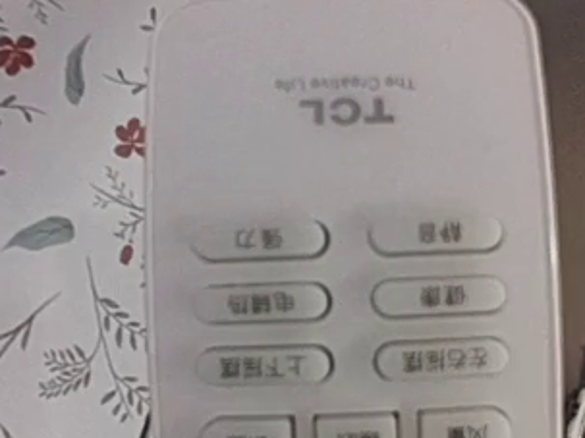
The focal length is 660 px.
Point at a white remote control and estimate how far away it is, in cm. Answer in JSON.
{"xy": [356, 303], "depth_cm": 8.2}
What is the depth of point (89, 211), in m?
0.250
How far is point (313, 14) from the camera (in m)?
0.084
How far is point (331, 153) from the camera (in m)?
0.083
